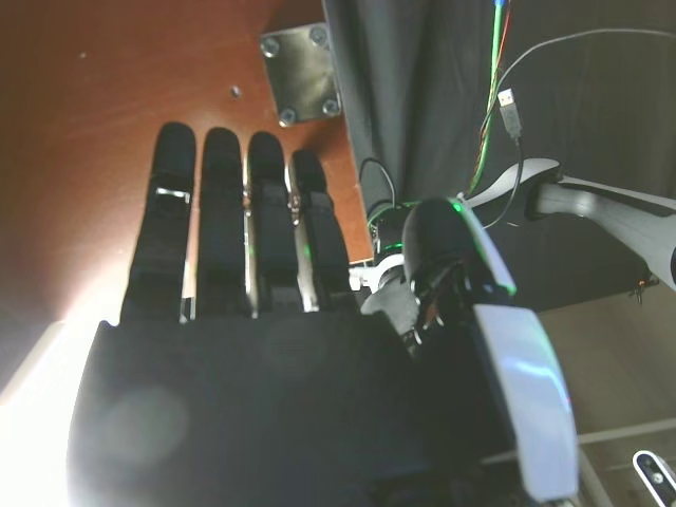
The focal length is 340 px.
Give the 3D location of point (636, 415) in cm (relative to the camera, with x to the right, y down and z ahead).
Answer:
(109.2, 52.7, 116.9)

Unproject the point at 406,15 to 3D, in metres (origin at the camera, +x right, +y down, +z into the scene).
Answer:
(0.114, -0.441, 0.558)

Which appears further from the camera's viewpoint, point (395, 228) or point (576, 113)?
point (576, 113)

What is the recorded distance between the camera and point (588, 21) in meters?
0.616

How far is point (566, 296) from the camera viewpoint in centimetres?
106.4

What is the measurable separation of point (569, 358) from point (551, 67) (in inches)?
36.18

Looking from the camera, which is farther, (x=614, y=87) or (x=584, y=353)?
(x=584, y=353)

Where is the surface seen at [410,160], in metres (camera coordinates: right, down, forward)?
(0.155, -0.247, 0.738)

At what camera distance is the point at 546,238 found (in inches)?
36.58

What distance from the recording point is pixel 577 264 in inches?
39.36

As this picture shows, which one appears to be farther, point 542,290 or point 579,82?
point 542,290

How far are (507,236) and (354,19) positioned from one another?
25.42 inches

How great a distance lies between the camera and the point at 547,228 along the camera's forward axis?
91.4 cm

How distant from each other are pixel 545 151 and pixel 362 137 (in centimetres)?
43.9

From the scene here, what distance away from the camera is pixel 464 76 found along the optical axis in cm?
63.8

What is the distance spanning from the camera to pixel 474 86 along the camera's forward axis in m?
0.653

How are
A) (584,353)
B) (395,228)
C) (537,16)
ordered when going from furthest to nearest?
(584,353) > (537,16) > (395,228)

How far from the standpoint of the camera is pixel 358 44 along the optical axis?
1.929ft

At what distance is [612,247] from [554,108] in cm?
53.4

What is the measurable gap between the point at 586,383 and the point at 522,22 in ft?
3.719

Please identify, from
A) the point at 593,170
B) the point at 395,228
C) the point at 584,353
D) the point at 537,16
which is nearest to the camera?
the point at 395,228

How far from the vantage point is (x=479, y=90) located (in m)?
0.658

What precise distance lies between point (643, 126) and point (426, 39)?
2.010 feet
